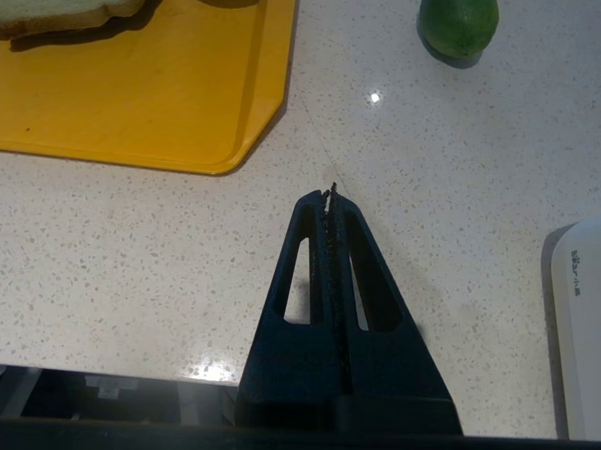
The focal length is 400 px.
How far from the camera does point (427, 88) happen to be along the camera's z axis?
38.7cm

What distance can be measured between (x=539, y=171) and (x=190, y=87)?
1.079 ft

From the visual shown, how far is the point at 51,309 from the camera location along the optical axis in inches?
11.99

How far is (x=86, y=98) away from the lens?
0.357m

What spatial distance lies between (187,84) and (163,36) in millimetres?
59

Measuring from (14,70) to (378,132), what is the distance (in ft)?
1.102

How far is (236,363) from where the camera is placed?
11.99 inches

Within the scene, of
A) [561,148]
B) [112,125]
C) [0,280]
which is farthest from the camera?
[561,148]

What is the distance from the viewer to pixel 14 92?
0.351 m

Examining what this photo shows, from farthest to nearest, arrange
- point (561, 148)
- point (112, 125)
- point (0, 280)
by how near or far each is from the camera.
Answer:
point (561, 148), point (112, 125), point (0, 280)

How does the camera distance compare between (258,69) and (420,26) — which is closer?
(258,69)

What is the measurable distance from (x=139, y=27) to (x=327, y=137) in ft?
0.696

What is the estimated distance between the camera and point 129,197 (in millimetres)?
333

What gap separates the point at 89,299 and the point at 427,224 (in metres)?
0.281

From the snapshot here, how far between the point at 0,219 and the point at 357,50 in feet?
1.143

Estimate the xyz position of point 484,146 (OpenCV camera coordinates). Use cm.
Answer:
(16.9, -7.2, 37.5)

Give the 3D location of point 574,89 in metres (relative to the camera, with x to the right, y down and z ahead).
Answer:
(0.268, -0.133, 0.402)

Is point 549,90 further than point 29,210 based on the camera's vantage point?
Yes

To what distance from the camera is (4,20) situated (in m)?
0.330

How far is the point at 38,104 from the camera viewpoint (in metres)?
0.350

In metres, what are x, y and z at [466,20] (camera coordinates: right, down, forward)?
(0.143, -0.177, 0.352)

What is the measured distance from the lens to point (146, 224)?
1.078 ft
